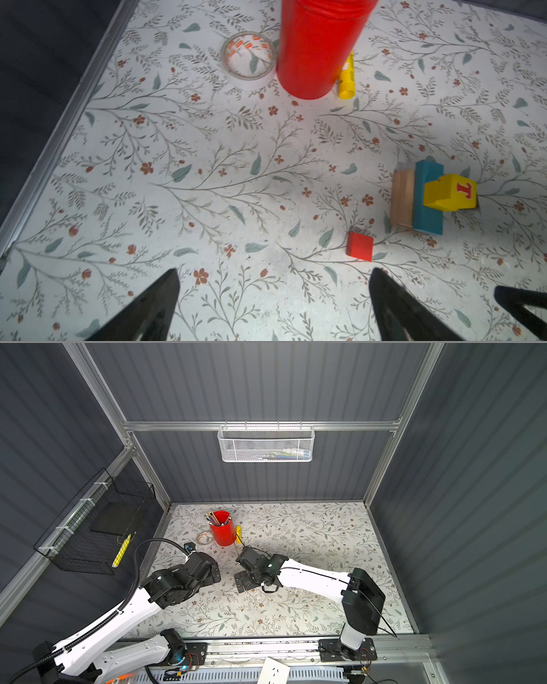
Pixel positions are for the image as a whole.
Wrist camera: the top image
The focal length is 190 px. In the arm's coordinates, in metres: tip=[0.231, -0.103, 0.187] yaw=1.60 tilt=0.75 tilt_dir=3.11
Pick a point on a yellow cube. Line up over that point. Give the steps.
Yellow cube: at (449, 193)
Spot straight below the gripper: (264, 248)
Error right in the image ~ 0.205 m
Error up in the image ~ 0.058 m
Image right, in the arm's axes = (cos(yaw), sin(yaw)) = (cos(1.60), sin(1.60)) = (-0.029, 1.000)
Image up, in the arm's axes = (-sin(yaw), cos(yaw)) = (-1.000, -0.029)
Move = error right * image right + error up * image up = 0.205 * (-0.029, 1.000) + 0.058 * (-1.000, -0.029) = (-0.064, 0.203) m
New position = tip + move = (0.231, -0.103) + (-0.064, 0.203) = (0.167, 0.100) m
Distance to move = sqrt((-0.064)**2 + 0.203**2) = 0.213 m
Already lined up (within 0.02 m)? 0.213 >= 0.02, so no
